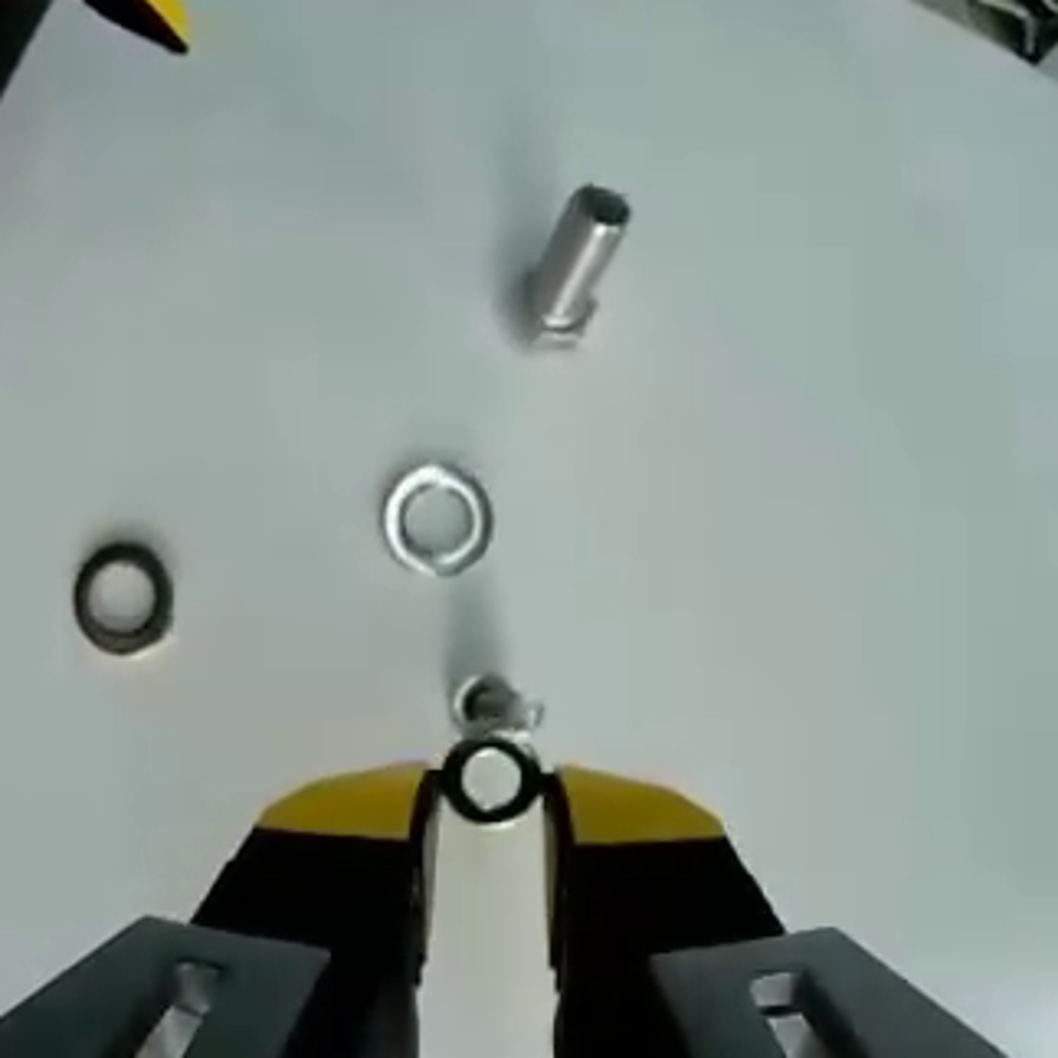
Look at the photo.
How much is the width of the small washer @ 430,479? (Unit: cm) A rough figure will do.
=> About 3 cm
